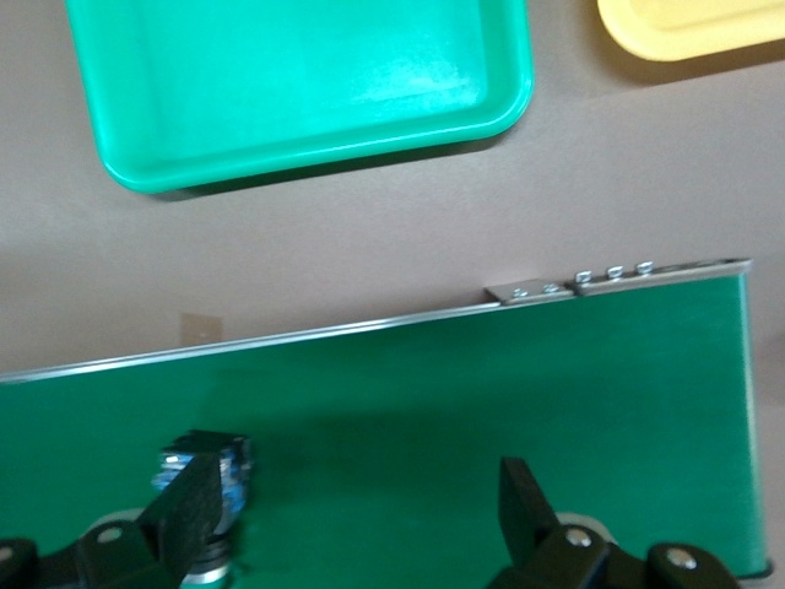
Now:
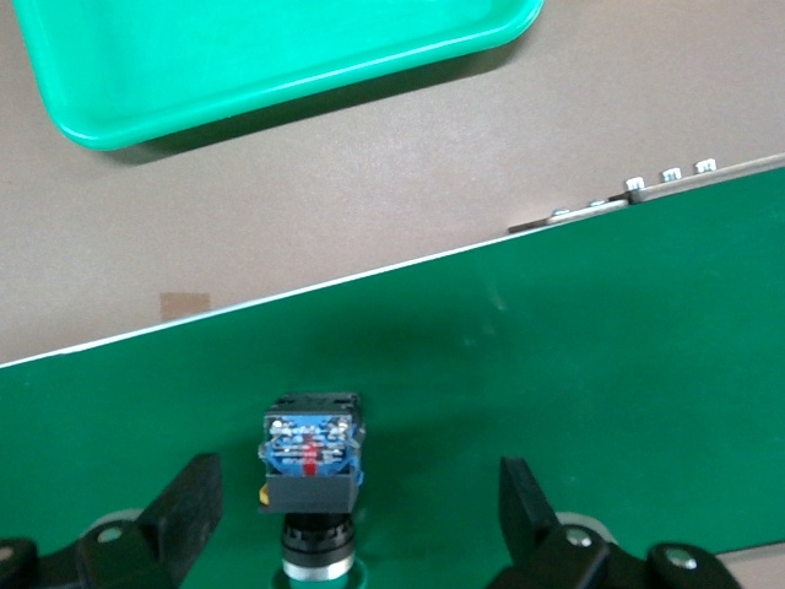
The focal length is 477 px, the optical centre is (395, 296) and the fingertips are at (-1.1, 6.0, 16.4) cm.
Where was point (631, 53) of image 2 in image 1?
[605, 147]
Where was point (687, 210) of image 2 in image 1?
[619, 306]
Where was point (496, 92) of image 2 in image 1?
[484, 170]
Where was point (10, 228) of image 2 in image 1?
[57, 246]
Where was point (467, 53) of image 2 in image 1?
[460, 141]
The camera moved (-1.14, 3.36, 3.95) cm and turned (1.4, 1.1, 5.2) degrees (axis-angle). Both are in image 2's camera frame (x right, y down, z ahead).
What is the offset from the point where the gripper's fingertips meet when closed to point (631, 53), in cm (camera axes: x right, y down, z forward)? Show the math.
Same point in image 1: (605, 147)
Lens distortion: small
Without the rotation = (605, 147) rotated by (-1.4, -1.1, -5.2) degrees = (579, 143)
Parallax in y = 143 − 53 = 90 px
Pixels from centre = 143 − 296 = -153 px
Depth = (focal length × move down − pixels from centre × move ahead) ÷ parallax = (477 × 3.36 − (-153) × 3.95) ÷ 90 = (1602.72 − (-604.35)) ÷ 90 = 2207.07 ÷ 90 = 24.5 cm
Right of the camera ≈ 12.2 cm
Down from the camera ≈ -12.7 cm
Offset = (right, down, depth) − fingertips = (12.2, -12.7, 24.5) − (-1.1, 6.0, 16.4) = (13.3, -18.7, 8.1) cm
Between the fingers? no
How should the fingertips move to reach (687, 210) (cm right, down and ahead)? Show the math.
Same point in image 1: (619, 306)
Lens distortion: small
Without the rotation = (619, 306) rotated by (-1.4, -1.1, -5.2) degrees = (609, 298)
Parallax in y = 298 − 210 = 88 px
Pixels from centre = 298 − 296 = 2 px
Depth = (focal length × move down − pixels from centre × move ahead) ÷ parallax = (477 × 3.36 − 2 × 3.95) ÷ 88 = (1602.72 − 7.9) ÷ 88 = 1594.82 ÷ 88 = 18.1 cm
Right of the camera = (x − centre x) × depth ÷ focal length = (687 − 395) × 18.1 ÷ 477 = 11.1 cm
Down from the camera = (y − centre y) × depth ÷ focal length = (210 − 296) × 18.1 ÷ 477 = -3.3 cm
Offset = (right, down, depth) − fingertips = (11.1, -3.3, 18.1) − (-1.1, 6.0, 16.4) = (12.2, -9.3, 1.7) cm
Between the fingers? no
